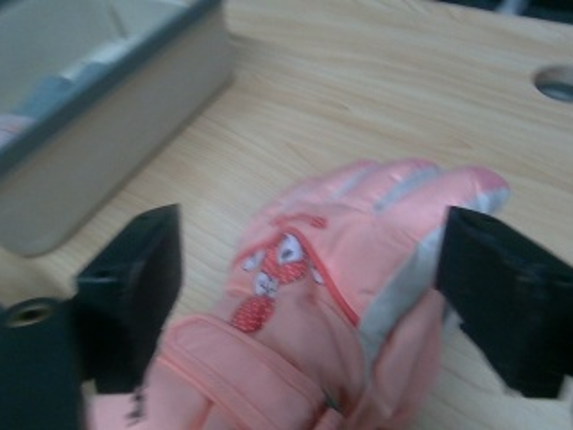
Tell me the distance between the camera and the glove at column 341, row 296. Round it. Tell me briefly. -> Maybe 0.14 m.
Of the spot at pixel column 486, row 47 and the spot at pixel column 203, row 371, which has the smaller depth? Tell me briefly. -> Pretty sure it's the spot at pixel column 203, row 371.
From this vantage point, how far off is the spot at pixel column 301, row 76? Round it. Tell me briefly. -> 0.36 m, roughly.
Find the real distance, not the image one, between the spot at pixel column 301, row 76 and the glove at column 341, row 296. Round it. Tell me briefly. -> About 0.27 m apart.
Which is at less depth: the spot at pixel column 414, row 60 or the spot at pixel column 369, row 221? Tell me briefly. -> I'd say the spot at pixel column 369, row 221.
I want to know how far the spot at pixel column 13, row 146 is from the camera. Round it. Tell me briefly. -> Somewhere near 0.21 m.
